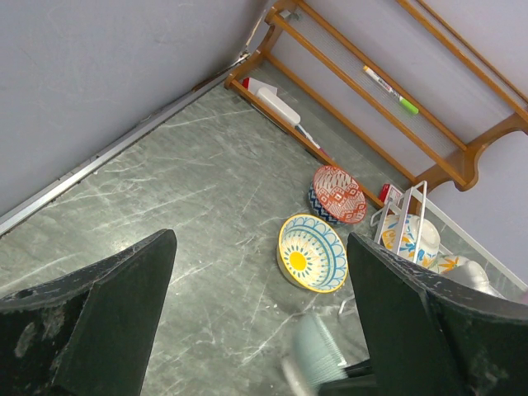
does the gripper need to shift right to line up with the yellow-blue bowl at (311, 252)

yes

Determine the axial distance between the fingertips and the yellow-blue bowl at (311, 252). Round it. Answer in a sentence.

Along the tool axis, the yellow-blue bowl at (311, 252) sits beyond the tool tip by 0.19 m.

